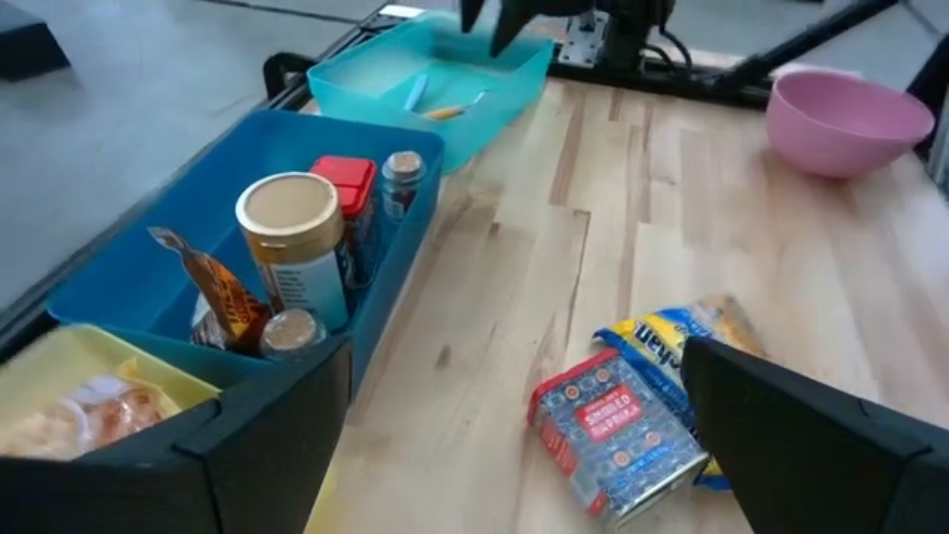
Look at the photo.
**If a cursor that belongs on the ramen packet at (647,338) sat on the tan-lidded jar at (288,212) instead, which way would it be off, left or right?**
Left

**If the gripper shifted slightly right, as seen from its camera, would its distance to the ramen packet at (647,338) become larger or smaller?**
Smaller

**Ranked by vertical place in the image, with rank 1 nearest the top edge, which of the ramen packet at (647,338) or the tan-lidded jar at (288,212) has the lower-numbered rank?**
The tan-lidded jar

